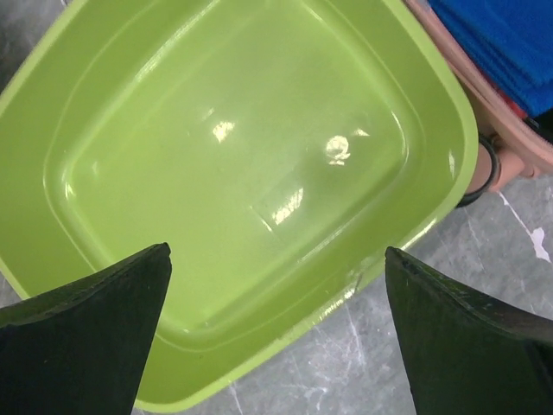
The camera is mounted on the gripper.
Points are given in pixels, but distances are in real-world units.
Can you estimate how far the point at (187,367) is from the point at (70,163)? 22.8 cm
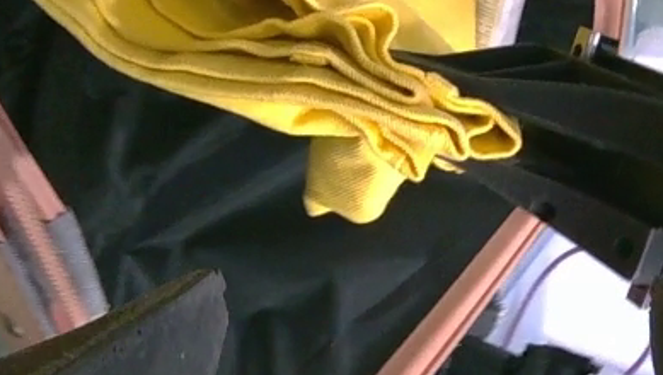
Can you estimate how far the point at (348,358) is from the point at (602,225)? 17.6 cm
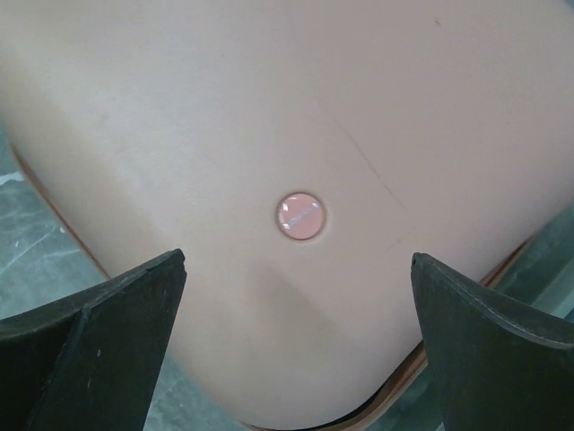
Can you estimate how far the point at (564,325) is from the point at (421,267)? 5.7 cm
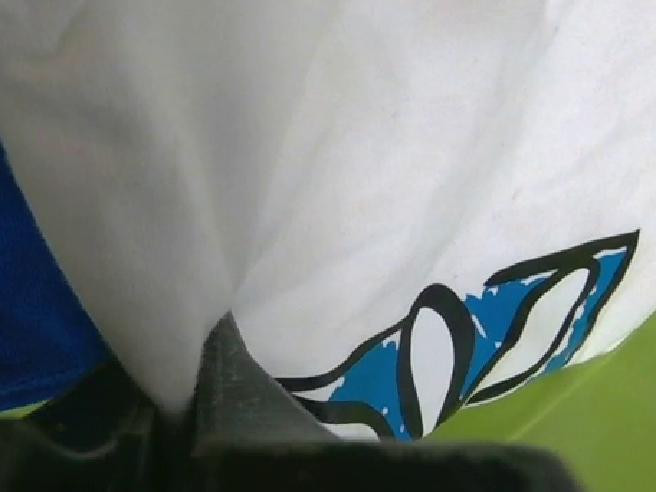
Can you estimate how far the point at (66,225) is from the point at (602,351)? 26.4 cm
